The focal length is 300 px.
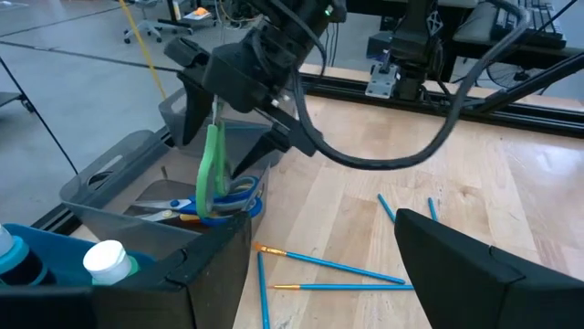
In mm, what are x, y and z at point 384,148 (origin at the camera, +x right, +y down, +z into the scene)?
(152, -32, 499)

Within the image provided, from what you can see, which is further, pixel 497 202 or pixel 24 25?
pixel 24 25

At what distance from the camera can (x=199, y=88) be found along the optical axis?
29.1 cm

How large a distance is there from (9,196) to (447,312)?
7.218ft

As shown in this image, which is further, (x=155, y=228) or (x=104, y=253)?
(x=155, y=228)

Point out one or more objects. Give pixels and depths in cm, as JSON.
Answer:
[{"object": "grey bin", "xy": [110, 196], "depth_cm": 39.7}]

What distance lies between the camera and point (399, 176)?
1.459 feet

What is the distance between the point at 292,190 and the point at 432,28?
1.209 ft

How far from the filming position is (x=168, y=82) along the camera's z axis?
108.88 inches

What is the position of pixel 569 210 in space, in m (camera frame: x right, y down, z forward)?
(0.366, 0.057, 0.389)

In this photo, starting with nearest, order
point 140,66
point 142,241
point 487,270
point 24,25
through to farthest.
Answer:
point 487,270, point 142,241, point 140,66, point 24,25

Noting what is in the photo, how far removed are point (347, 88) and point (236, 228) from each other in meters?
0.612

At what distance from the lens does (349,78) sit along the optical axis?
70.5 cm

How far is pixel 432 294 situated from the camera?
8.3cm

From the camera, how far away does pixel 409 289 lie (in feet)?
0.997

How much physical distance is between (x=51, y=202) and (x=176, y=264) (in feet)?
6.431

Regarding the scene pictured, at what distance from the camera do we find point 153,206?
1.247ft

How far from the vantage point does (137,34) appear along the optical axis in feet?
3.454
